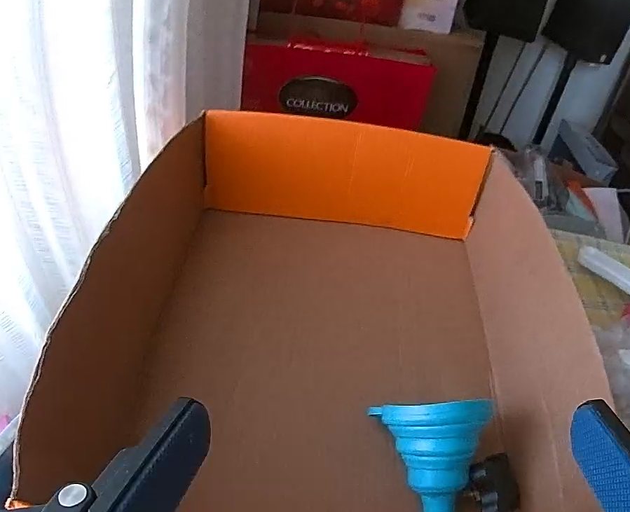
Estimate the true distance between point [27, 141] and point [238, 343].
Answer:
23.7 cm
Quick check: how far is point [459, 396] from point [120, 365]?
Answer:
Around 21.2 cm, point to point.
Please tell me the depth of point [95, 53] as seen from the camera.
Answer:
Its depth is about 27.6 cm.
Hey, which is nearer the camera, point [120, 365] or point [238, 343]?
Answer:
That's point [120, 365].
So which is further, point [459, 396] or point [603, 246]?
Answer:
My answer is point [603, 246].
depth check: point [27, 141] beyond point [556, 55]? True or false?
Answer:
False
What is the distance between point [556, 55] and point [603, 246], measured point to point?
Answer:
Roughly 76.6 cm in a straight line.
